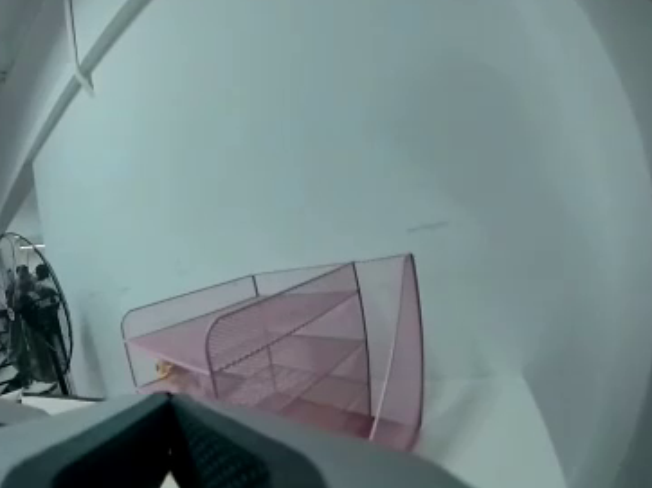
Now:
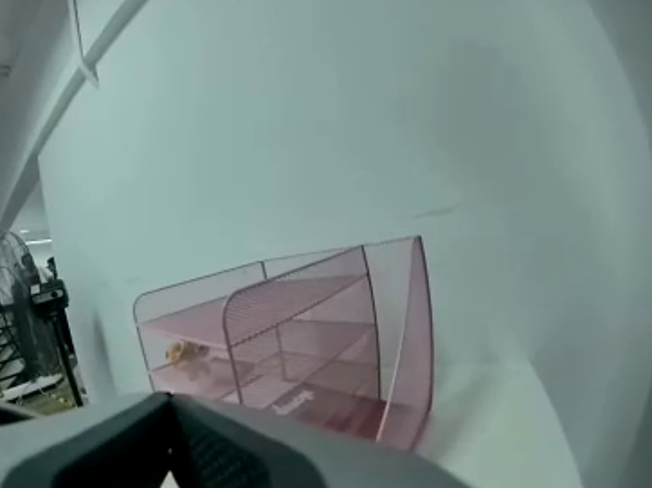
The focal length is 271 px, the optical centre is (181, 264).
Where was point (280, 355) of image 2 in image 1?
[270, 369]
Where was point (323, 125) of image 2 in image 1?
[315, 137]
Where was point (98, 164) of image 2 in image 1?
[92, 173]
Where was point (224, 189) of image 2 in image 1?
[216, 201]
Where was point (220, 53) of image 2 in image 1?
[214, 63]
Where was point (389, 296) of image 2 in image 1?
[380, 312]
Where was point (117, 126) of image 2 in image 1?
[112, 135]
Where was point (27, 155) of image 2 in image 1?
[22, 161]
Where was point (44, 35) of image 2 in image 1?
[40, 41]
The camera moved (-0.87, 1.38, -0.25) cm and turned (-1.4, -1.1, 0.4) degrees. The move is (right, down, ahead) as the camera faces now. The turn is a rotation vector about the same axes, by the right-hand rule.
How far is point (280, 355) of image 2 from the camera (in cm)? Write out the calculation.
In image 1: (270, 369)
Lens distortion: too large to triangulate
Estimated depth: about 26.4 cm
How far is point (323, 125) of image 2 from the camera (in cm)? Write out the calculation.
In image 1: (315, 137)
Lens distortion: too large to triangulate
Estimated depth: about 51.2 cm
